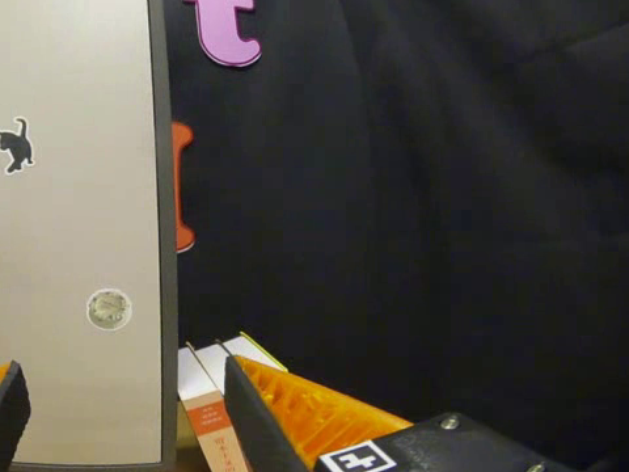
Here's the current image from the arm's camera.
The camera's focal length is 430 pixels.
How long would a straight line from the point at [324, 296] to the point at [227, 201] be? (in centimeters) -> 33.9 cm.
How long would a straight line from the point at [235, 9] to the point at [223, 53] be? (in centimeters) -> 14.2 cm.
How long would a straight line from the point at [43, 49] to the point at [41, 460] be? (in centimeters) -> 51.2 cm.
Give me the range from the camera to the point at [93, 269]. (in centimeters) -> 34.4 cm.
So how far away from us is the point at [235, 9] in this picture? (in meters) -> 0.840 m.
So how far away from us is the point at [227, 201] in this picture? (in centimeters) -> 86.7 cm.
